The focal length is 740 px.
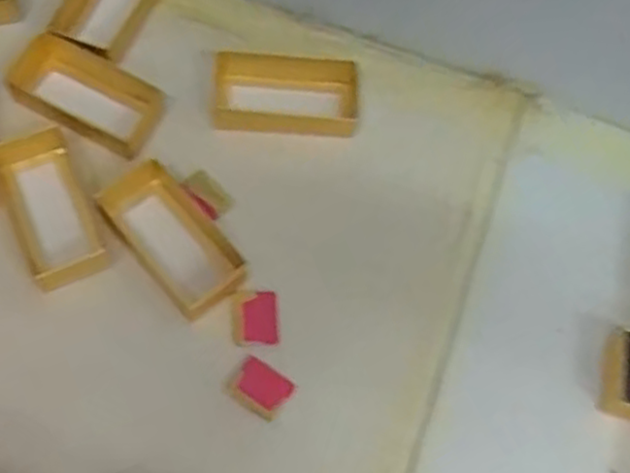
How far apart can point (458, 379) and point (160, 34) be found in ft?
1.202

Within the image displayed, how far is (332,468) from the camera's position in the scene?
19.67 inches

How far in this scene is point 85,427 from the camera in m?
0.500

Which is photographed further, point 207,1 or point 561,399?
point 207,1

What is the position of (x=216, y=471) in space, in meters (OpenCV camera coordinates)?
(-0.066, 0.159, 0.493)

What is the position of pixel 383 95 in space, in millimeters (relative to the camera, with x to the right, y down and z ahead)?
(57, -118, 636)

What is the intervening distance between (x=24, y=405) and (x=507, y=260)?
1.220 feet

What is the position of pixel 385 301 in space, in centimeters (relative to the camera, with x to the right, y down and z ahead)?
(5.4, 5.0, 56.9)

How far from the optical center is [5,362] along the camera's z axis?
51.3 centimetres

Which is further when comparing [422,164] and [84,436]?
[422,164]

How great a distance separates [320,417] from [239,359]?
7.1cm

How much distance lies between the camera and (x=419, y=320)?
0.561 meters

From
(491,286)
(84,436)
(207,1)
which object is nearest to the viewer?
(84,436)

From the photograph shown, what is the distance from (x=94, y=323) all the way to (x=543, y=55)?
0.435 m

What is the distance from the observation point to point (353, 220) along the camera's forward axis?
594 mm

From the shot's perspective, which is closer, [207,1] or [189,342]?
[189,342]

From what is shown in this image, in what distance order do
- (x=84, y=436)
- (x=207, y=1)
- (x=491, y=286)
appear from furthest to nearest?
(x=207, y=1) > (x=491, y=286) > (x=84, y=436)

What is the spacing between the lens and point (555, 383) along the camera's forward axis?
1.789ft

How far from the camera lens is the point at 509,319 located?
1.839 feet

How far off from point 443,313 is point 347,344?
0.077 meters

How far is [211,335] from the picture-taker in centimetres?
53.6

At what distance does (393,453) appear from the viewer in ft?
1.673

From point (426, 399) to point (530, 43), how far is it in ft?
1.056
